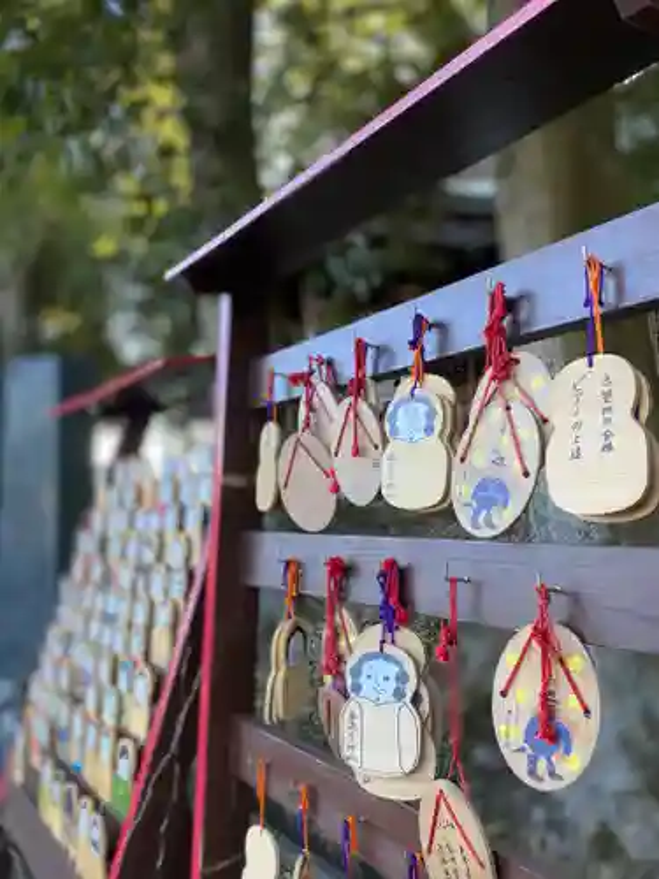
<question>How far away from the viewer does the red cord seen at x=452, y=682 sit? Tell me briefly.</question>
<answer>1.39 metres.</answer>
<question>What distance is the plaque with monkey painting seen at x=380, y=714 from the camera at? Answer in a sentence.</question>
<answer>I'd say 1.41 metres.</answer>
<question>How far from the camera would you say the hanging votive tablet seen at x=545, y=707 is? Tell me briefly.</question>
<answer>Looks like 1.24 metres.</answer>
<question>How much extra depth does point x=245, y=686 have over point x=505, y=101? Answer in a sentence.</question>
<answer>Point x=245, y=686 sits 0.44 metres further back.</answer>
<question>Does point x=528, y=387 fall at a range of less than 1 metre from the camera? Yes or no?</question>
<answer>no</answer>
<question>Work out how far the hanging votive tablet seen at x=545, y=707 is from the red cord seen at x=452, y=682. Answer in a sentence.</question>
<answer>I get 0.16 metres.</answer>
